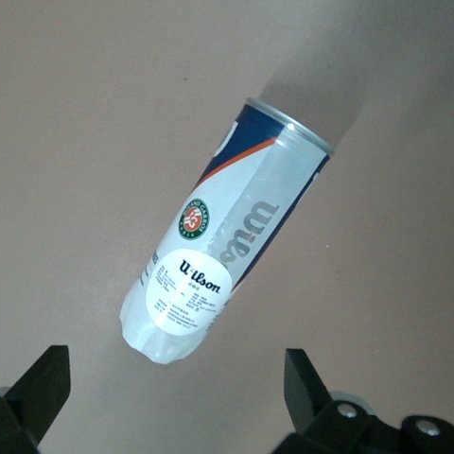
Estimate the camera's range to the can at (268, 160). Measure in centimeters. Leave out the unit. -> 24.1
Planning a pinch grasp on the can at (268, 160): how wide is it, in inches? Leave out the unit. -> 2.7
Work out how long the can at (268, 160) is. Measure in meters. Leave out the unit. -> 0.206
